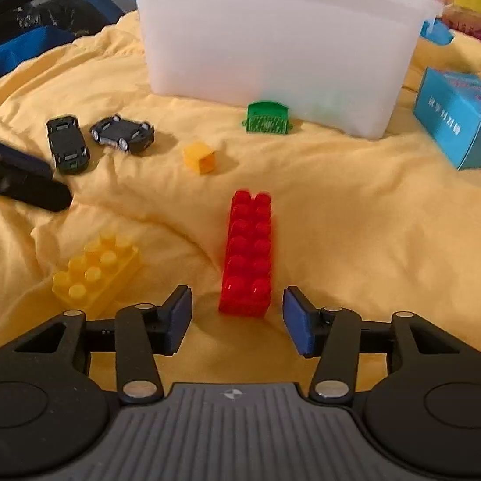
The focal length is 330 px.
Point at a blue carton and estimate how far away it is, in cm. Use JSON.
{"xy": [468, 122], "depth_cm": 23.9}
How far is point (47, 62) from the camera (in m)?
0.357
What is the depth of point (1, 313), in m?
0.151
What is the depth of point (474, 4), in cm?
29.1
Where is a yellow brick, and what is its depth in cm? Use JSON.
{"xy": [95, 271], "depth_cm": 15.3}
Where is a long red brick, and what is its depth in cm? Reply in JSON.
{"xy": [249, 254], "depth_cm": 16.9}
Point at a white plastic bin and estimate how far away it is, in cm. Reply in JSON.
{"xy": [277, 37], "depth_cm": 23.2}
